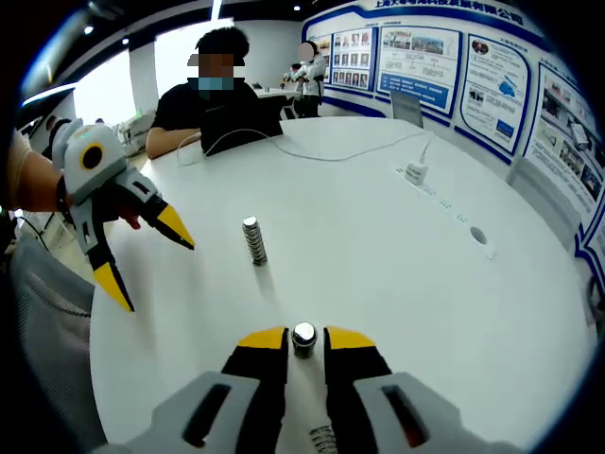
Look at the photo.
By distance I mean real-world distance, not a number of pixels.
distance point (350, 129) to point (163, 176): 22.5 inches.
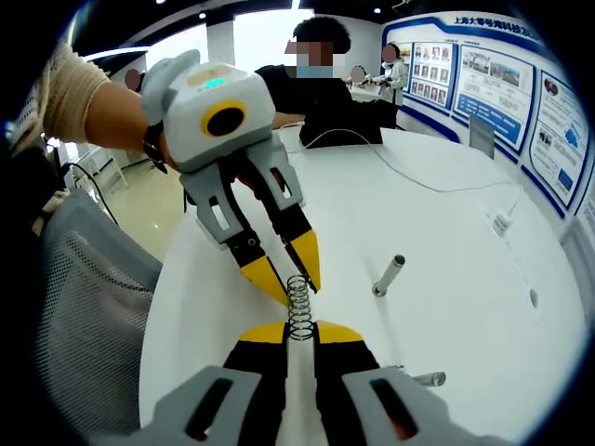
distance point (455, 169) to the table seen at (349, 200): 15.7 inches.
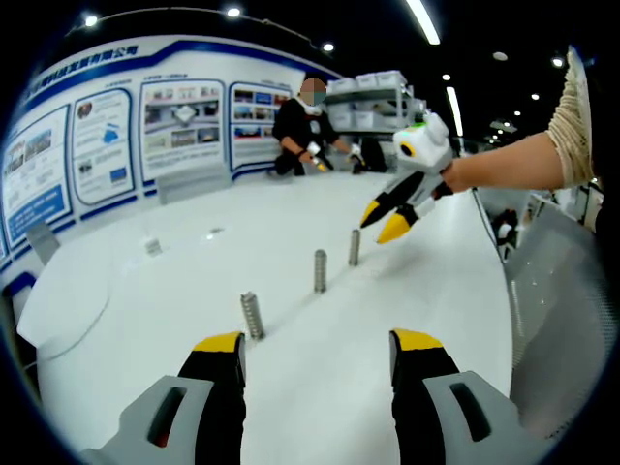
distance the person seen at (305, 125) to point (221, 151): 44.6 inches.
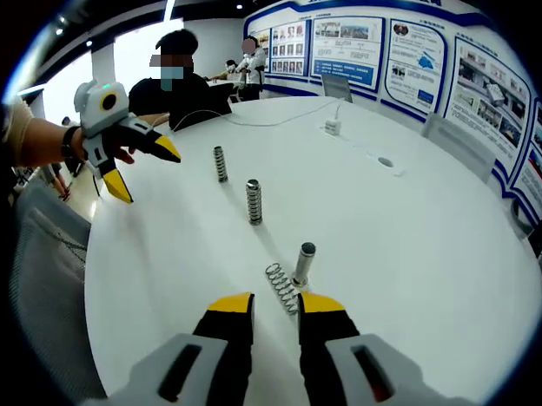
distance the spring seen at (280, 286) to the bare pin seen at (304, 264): 1.9 inches.
